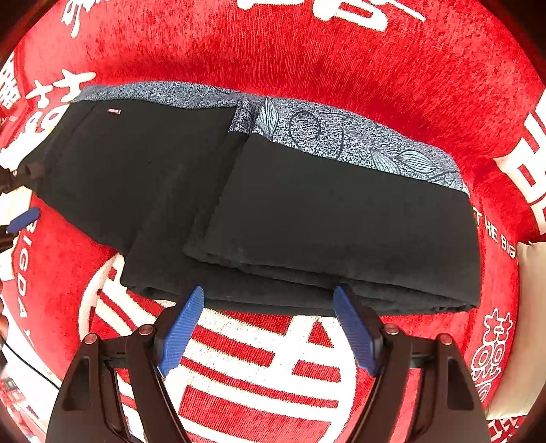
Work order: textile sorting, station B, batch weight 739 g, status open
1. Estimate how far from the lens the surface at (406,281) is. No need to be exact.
around 11 centimetres
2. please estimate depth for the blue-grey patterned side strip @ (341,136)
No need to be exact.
around 14 centimetres
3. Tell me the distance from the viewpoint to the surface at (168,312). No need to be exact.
around 8 centimetres
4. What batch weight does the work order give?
The work order gives a batch weight of 739 g.
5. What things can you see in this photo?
I can see a folded black garment with a blue-grey patterned band, red fabric printed with white characters, and dark gripper fingers with blue pads.
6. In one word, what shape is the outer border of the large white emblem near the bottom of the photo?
Circle
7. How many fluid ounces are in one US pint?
One US pint is 16 US fluid ounces.
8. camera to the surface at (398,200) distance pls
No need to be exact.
around 13 centimetres
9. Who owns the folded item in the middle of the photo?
The photo doesn't show who owns it, so I can't tell.
